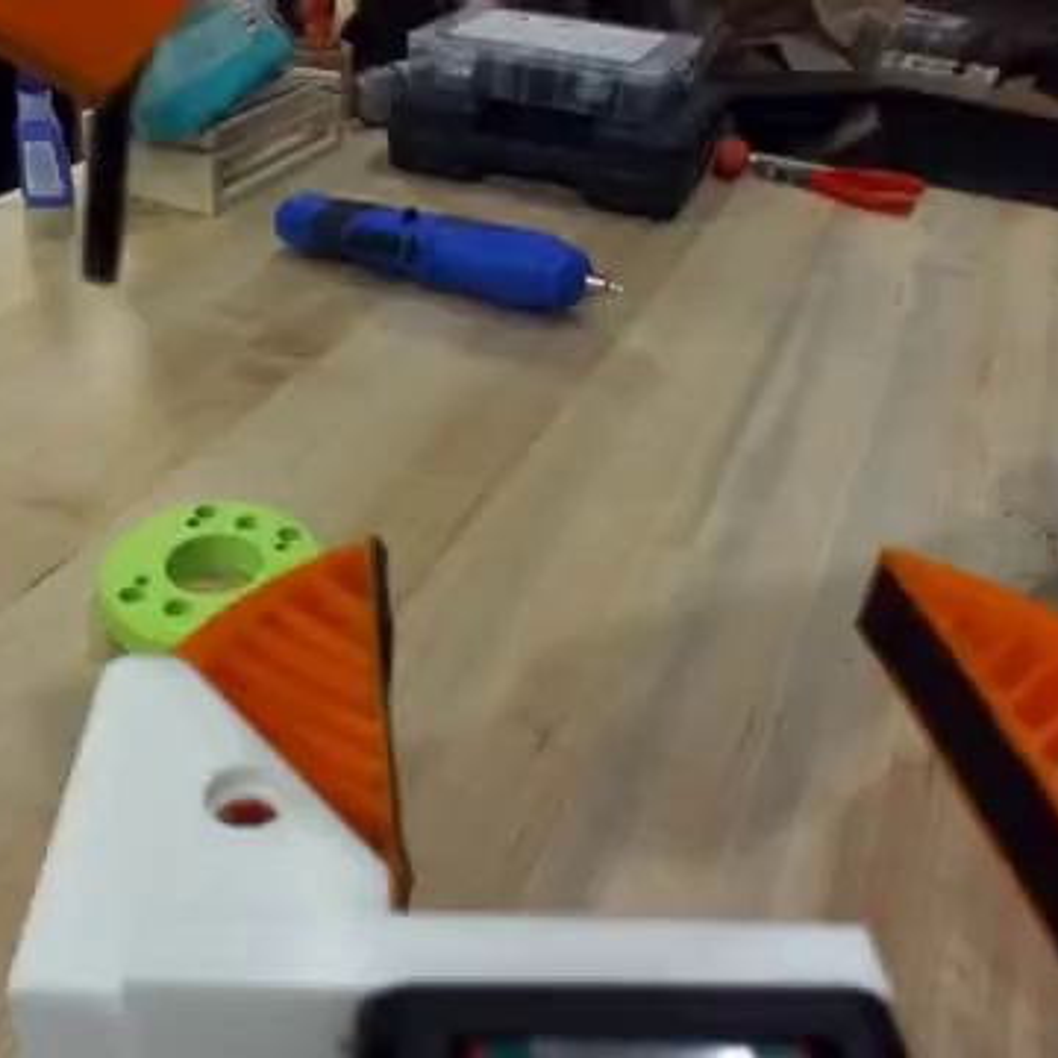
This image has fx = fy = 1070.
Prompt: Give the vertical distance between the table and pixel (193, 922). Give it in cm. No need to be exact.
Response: 19

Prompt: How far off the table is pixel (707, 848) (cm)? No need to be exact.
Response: 0

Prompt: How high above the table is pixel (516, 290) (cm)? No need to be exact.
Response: 2

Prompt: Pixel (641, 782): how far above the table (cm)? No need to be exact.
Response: 0

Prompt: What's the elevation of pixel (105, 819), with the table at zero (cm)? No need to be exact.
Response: 19

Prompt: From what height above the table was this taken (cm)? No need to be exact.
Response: 29

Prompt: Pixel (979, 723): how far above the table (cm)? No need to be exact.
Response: 21

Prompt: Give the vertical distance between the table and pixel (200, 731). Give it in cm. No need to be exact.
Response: 19

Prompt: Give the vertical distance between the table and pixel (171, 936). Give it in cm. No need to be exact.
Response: 19

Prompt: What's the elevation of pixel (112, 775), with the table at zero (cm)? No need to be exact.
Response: 19

